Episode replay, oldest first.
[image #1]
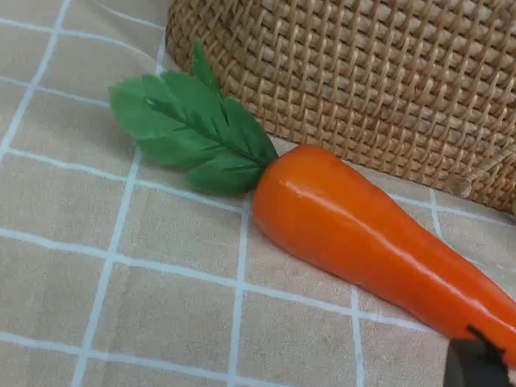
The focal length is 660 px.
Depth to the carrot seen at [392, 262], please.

Around 10.0 inches.

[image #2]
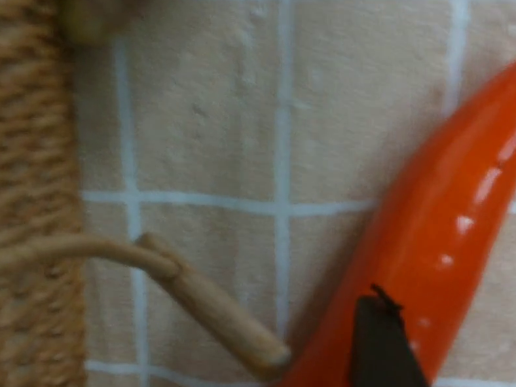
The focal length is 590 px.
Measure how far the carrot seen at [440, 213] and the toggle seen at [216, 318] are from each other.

Around 1.9 inches.

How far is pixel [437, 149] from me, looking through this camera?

Around 4.8 inches.

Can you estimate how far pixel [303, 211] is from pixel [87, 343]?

Around 2.7 inches.

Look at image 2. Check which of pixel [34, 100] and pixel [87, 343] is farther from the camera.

Pixel [87, 343].

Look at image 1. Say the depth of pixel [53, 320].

Around 8.6 inches.

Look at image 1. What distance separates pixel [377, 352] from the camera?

Around 10.0 inches.

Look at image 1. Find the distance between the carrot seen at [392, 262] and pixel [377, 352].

Around 1.4 inches.

